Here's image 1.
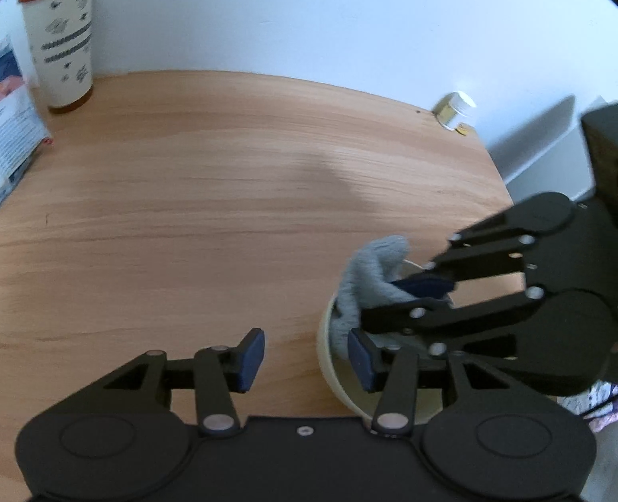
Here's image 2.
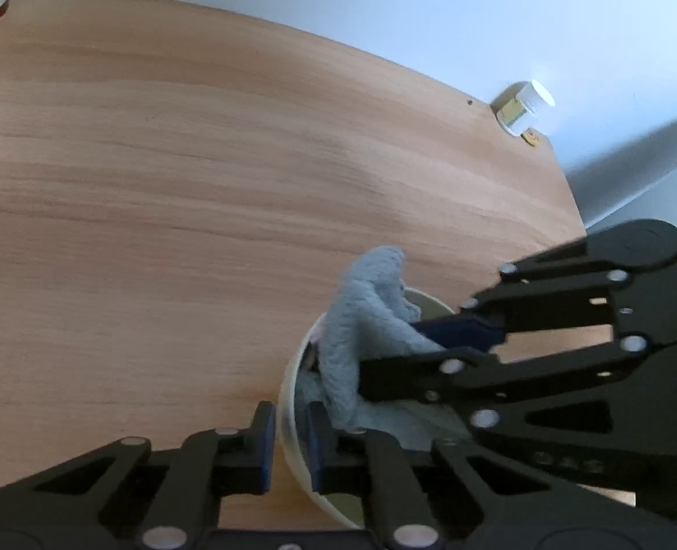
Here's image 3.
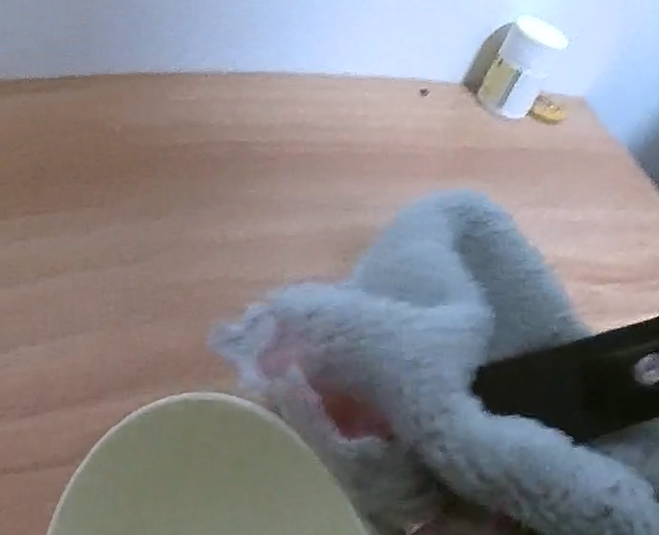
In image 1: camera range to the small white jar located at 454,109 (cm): 48.3
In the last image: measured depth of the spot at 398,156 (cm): 59.9
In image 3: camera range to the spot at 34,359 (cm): 36.6
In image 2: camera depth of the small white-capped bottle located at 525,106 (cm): 55.6
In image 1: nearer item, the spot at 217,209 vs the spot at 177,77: spot at 217,209
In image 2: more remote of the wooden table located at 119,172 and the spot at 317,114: spot at 317,114
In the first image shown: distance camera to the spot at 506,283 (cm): 38.0
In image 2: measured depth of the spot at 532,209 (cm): 51.3
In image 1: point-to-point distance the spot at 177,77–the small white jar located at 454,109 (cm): 49.2
